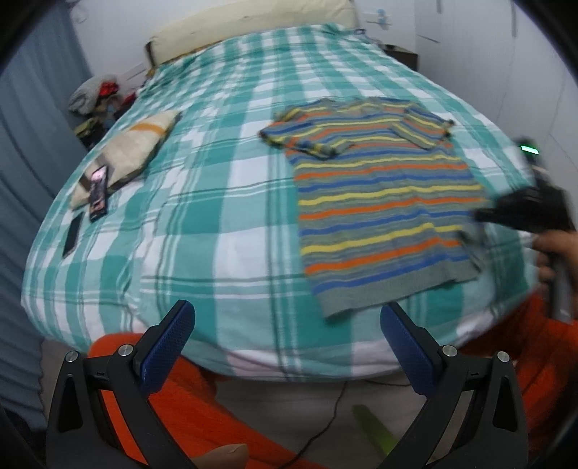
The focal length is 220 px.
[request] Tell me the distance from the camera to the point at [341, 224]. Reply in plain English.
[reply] 12.0 inches, roughly.
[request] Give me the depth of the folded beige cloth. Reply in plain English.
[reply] Estimated at 18.6 inches.
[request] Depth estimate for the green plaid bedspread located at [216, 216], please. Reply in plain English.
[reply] 13.9 inches.
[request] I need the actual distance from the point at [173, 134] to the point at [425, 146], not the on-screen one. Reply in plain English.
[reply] Just about 27.1 inches.
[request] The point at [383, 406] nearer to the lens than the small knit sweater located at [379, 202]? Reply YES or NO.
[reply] NO
